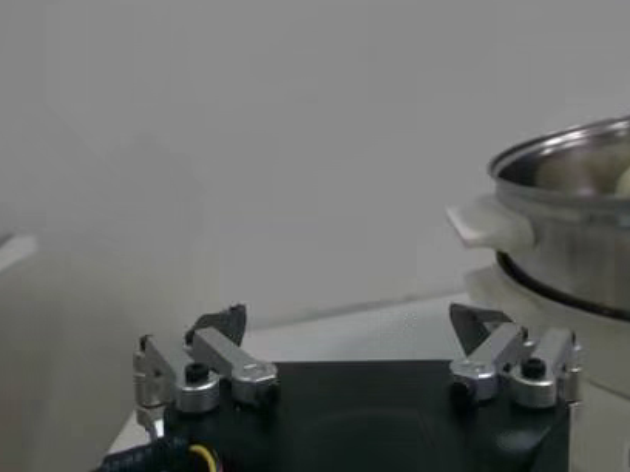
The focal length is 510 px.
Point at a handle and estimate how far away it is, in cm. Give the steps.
Location: (491, 227)
Edge pixels: (460, 237), (522, 216)
Span in the image = sqrt((522 - 460)^2 + (237 - 216)^2) = 65 px
Real span ≈ 4.2 cm
Distance = focal length * real span / span in the image = 510 * 4.2 / 65 = 33.0 cm
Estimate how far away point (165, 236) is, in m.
0.714
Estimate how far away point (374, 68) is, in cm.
64.8
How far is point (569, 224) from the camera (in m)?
0.297
